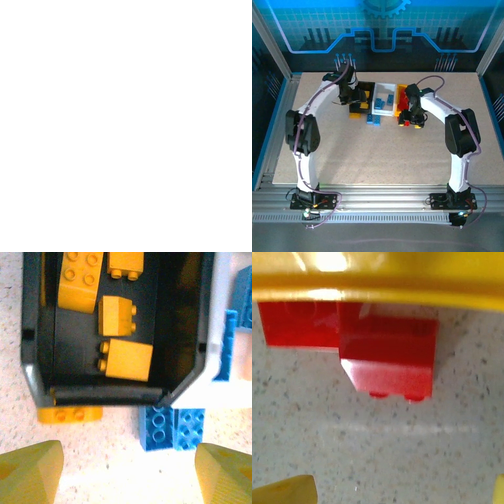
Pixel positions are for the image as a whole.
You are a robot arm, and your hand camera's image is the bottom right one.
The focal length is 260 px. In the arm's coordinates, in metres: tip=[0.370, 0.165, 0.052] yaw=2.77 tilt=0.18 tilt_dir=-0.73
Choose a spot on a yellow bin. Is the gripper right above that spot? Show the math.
Yellow bin: at (386, 267)
Where the gripper would land: (417, 430)
Error right in the picture ~ -0.005 m
Error up in the picture ~ 0.072 m
Picture right, in the arm's axes = (cos(yaw), sin(yaw)) = (cos(2.77), sin(2.77)) = (-0.932, 0.363)
Picture up, in the arm's axes = (-sin(yaw), cos(yaw)) = (-0.363, -0.932)
Move = error right * picture right + error up * picture up = -0.005 * (-0.932, 0.363) + 0.072 * (-0.363, -0.932) = (-0.021, -0.069) m
New position = tip + move = (0.370, 0.165) + (-0.021, -0.069) = (0.349, 0.096) m
Distance to move = sqrt((-0.021)**2 + (-0.069)**2) = 0.072 m
Lined up (within 0.02 m)? 0.072 >= 0.02, so no
